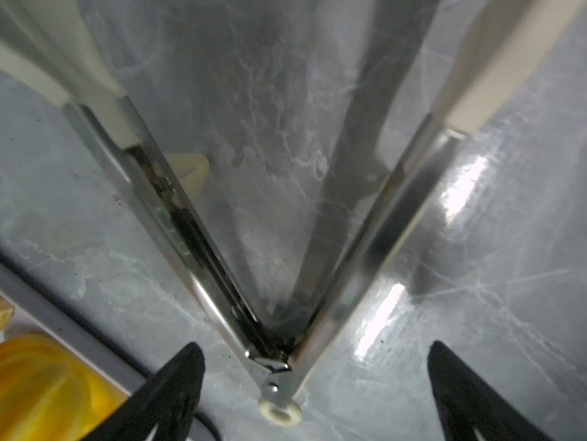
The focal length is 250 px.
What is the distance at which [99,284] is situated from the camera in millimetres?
154

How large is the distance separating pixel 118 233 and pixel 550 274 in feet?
0.647

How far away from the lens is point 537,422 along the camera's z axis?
0.112 metres

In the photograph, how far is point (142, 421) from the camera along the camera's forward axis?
68mm

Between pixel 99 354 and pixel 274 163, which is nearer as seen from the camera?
pixel 274 163

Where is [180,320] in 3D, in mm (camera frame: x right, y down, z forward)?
(-63, 53, 148)

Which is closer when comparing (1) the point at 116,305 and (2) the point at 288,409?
(2) the point at 288,409

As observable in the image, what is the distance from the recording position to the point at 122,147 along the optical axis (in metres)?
0.076

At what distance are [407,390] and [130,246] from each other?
160 millimetres

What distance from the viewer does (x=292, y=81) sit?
0.091 meters

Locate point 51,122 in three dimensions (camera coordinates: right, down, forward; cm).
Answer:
(-11.2, -4.3, 12.4)

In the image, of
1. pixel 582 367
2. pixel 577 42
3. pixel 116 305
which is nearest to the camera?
pixel 577 42

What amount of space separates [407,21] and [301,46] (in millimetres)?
36

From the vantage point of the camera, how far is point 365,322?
0.384 feet

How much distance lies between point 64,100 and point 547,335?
18.5 cm

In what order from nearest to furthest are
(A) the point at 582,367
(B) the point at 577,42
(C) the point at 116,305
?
(B) the point at 577,42 → (A) the point at 582,367 → (C) the point at 116,305

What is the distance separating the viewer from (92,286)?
15.6 cm

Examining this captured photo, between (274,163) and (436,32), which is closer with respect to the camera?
(436,32)

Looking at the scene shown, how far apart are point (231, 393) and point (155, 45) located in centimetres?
17.5

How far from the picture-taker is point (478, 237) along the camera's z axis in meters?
0.091

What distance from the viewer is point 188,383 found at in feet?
0.289

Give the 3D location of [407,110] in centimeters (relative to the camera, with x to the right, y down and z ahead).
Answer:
(4.1, -3.7, 8.4)
